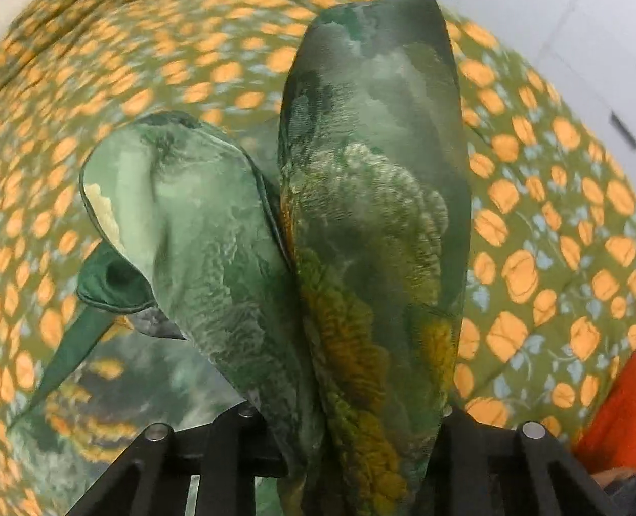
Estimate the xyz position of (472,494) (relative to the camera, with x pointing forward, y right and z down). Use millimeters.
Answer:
(46, 32, 50)

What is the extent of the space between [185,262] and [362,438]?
5.9cm

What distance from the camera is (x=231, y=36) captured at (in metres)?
0.364

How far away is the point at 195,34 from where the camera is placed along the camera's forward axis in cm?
38.1

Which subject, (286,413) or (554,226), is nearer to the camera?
(286,413)

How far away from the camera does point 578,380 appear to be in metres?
0.194

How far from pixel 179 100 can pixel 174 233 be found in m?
0.350

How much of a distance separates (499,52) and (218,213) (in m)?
0.446

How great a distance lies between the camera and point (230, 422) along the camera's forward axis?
0.259 ft

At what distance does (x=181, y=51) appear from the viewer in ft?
1.206

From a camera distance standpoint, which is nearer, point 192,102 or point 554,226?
point 554,226

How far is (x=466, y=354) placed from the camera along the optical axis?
0.219m

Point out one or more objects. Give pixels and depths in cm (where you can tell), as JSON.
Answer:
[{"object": "green printed garment", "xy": [375, 219]}, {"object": "pumpkin-print bedspread", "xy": [537, 260], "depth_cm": 24.1}]

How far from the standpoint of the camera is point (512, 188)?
271 millimetres

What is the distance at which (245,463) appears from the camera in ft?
0.224

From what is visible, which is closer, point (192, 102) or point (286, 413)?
point (286, 413)

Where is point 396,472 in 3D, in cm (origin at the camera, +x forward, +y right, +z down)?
(6.2, 1.8, 5.2)
